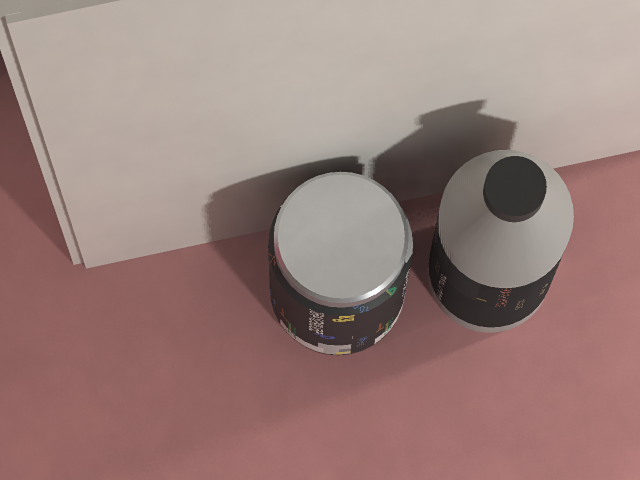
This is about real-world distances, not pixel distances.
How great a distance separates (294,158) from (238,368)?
167 mm

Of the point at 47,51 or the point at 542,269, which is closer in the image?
the point at 47,51

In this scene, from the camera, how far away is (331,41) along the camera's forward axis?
1.27 m

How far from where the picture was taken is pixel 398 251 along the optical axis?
145.2cm

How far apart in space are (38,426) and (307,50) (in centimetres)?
37.6

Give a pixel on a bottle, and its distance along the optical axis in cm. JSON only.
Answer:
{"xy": [498, 240], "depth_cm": 142.4}

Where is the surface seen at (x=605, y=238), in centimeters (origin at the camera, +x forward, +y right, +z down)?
(159.1, 15.7, -0.1)

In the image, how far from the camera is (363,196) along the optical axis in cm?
145.8

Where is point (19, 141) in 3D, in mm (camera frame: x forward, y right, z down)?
(1600, -166, -54)

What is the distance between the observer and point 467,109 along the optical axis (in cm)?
143.3

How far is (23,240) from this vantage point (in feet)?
5.21

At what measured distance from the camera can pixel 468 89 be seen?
1.40 metres

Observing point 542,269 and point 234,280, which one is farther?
point 234,280

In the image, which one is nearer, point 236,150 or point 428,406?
point 236,150

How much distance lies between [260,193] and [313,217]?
0.06 metres

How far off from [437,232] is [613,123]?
0.12 m

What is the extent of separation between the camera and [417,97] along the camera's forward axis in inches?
54.74

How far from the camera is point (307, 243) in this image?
1.45m
